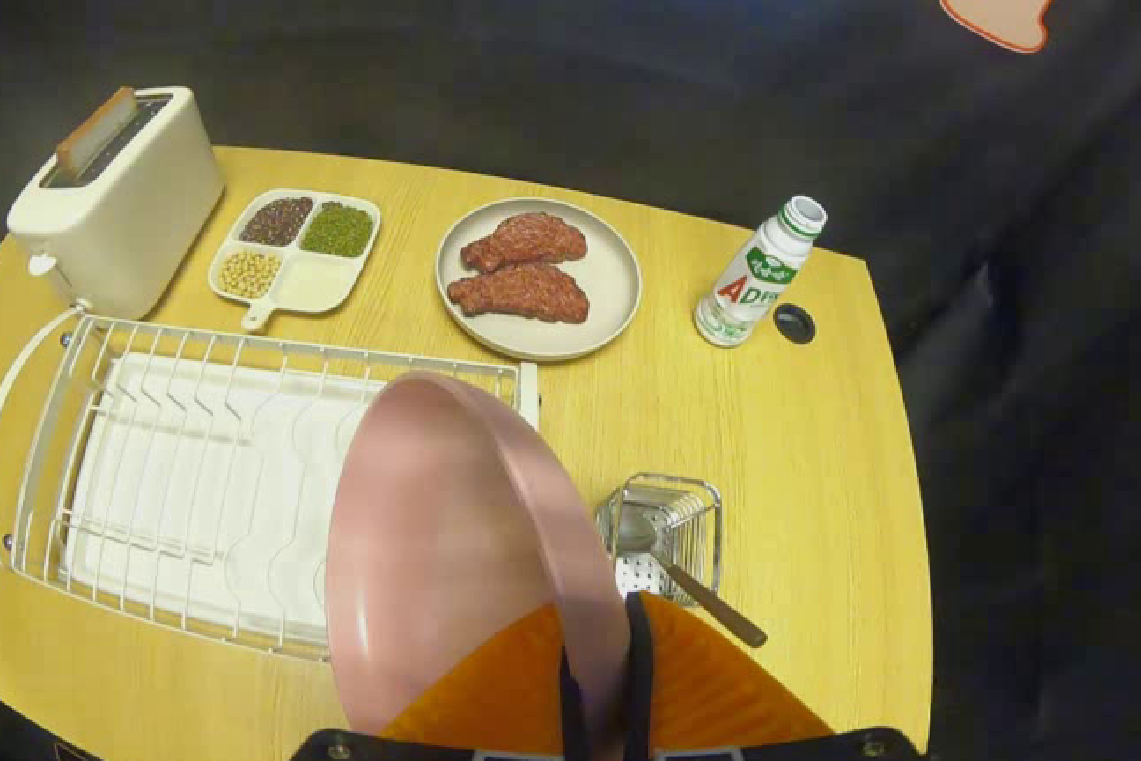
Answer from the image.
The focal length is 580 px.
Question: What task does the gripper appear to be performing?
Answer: The gripper appears to be moving a pink, round dish over or near a white wire rack.

Question: Camera distance of the tray at 294,247? Measure in millimeters. Format: JSON
Answer: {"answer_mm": 501}

Question: Does the dish at 603,326 fit in 100 millimeters of space side to side? Format: JSON
Answer: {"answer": false}

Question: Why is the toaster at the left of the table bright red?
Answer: The toaster is not red; it is white or cream in colour.

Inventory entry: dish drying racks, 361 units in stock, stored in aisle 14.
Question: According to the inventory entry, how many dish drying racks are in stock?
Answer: 361 units

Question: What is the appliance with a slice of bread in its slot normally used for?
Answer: Toasting bread

Question: Work out whether the basket at 682,509 or the table at 807,457 is the more distant one. Format: JSON
Answer: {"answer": "table"}

